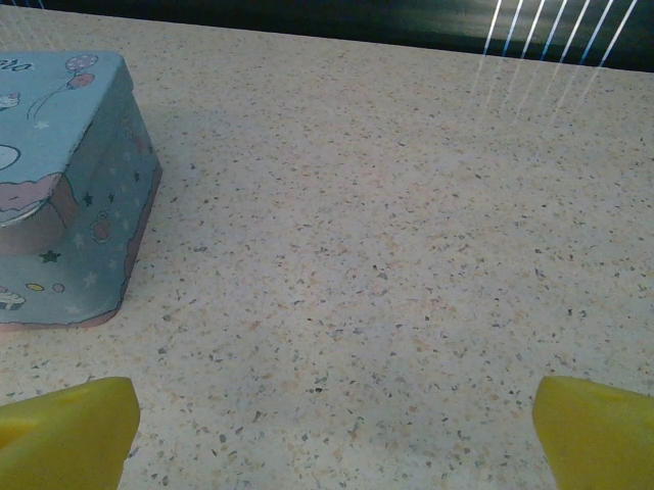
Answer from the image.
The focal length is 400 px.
Point column 58, row 163 lies at roughly 15.3 cm from the camera.
Relative to the camera, the pale blue cartoon tin box at pixel column 61, row 174 sits at a depth of 15.1 cm.
From the lens, point column 540, row 162 is about 27.5 cm away.
